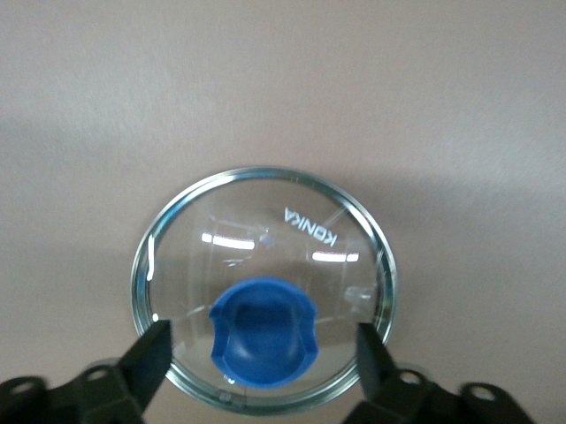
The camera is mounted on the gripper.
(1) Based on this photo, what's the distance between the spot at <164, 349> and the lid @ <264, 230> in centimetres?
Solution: 9.8
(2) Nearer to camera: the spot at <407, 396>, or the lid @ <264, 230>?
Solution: spot at <407, 396>
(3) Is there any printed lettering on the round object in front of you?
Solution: Yes, there is.
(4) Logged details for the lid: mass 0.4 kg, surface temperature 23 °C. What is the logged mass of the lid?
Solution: 0.4 kg
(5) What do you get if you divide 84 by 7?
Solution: Dividing 84 by 7 gives 12.
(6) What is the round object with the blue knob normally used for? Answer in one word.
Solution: Covering
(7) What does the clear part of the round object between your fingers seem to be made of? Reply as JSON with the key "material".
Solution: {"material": "glass"}
